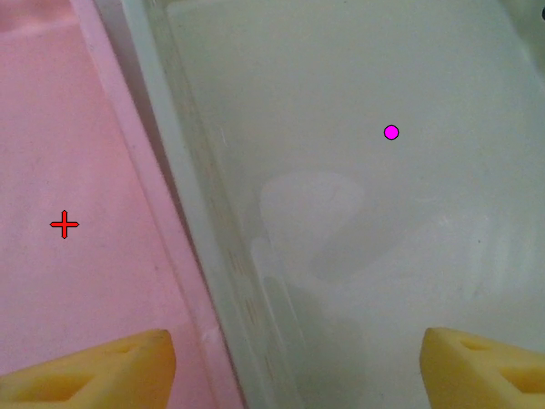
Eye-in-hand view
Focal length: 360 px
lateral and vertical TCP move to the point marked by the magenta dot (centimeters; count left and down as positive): -5, -3
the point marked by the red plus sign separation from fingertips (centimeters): 12
